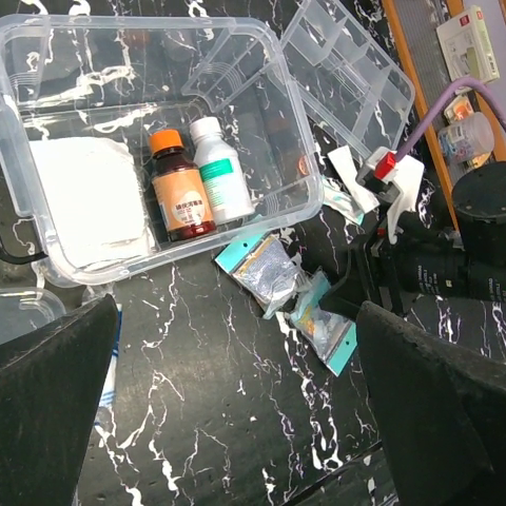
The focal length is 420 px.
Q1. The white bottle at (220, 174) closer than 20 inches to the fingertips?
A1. yes

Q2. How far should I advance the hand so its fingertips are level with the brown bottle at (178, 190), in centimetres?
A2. About 19.5 centimetres.

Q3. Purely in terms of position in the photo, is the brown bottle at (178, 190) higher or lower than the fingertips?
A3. The brown bottle at (178, 190) is higher in the photo.

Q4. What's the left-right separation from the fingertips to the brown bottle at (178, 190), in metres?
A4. 0.053 metres left, approximately.

